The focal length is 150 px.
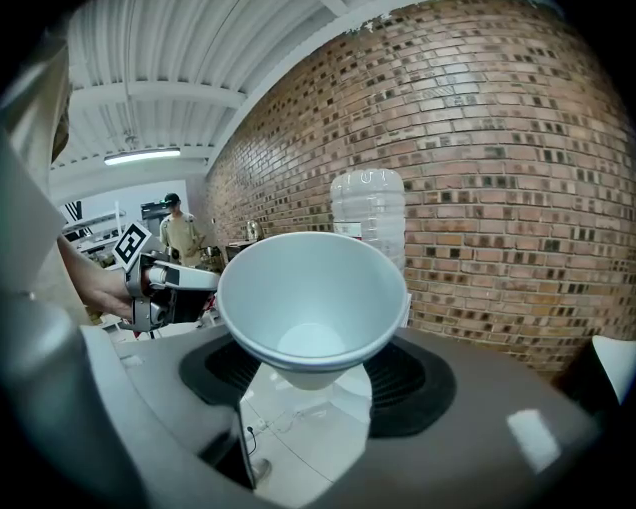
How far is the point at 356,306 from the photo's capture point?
9.4 centimetres

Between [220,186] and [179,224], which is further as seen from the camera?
[220,186]

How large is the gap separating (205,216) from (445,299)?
4661 mm

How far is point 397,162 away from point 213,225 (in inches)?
139.30

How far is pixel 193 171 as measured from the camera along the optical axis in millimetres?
2357

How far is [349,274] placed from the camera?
0.305 feet

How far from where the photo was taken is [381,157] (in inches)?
24.53

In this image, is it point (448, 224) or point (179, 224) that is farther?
point (179, 224)

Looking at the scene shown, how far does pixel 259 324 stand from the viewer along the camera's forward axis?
86 mm

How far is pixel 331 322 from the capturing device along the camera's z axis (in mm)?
105

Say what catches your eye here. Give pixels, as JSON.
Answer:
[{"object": "ribbed ceiling", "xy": [166, 58]}, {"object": "strip light", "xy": [143, 154]}]

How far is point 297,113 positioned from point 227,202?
170.6cm

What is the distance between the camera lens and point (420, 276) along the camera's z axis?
66.3 centimetres

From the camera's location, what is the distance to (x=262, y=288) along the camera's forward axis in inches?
3.36

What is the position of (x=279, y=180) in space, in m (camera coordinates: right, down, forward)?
(-0.312, -0.603, 1.126)

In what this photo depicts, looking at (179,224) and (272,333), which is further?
(179,224)

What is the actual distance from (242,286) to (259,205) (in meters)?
1.537

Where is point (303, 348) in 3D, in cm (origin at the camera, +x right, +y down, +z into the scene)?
(-1.0, 6.9, 10.1)
